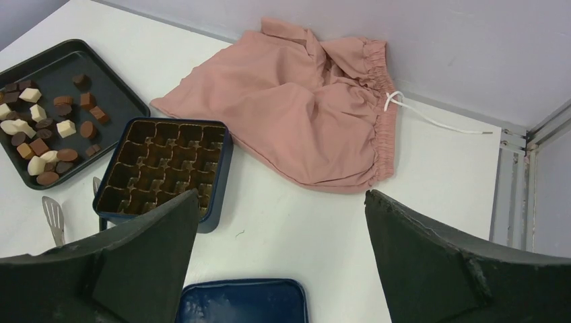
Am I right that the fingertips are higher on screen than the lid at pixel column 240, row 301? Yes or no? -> yes
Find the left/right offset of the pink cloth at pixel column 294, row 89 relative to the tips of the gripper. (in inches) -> 0.8 in to the right
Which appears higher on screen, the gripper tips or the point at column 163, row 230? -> the gripper tips
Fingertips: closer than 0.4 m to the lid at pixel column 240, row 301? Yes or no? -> yes
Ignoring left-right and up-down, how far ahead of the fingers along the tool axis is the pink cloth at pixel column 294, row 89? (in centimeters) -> roughly 36.8 cm
